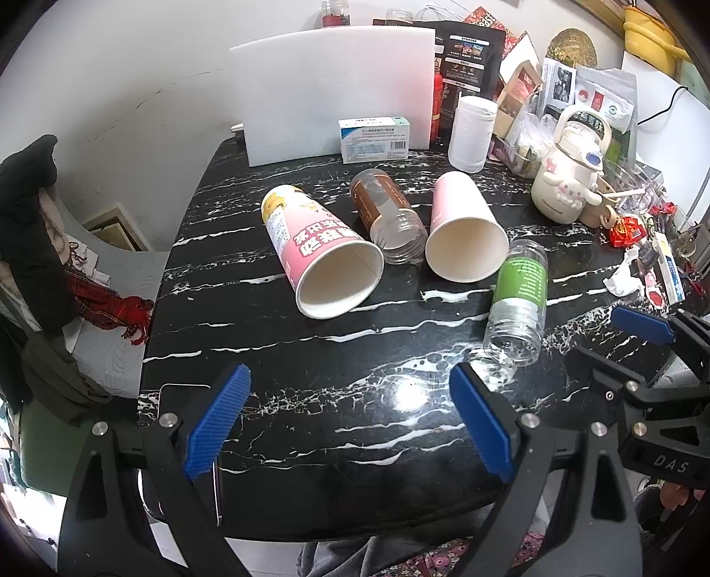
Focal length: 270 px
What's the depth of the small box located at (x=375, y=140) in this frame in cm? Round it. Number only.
42
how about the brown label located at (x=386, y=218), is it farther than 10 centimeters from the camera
yes
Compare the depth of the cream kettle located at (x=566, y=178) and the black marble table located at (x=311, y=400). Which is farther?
cream kettle
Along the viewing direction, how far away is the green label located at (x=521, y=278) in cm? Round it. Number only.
22
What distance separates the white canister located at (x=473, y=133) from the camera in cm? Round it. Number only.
38
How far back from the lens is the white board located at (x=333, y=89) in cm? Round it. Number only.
38
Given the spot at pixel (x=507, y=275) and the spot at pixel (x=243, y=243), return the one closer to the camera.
spot at pixel (x=507, y=275)
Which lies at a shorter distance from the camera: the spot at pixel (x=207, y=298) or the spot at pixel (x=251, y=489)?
spot at pixel (x=251, y=489)
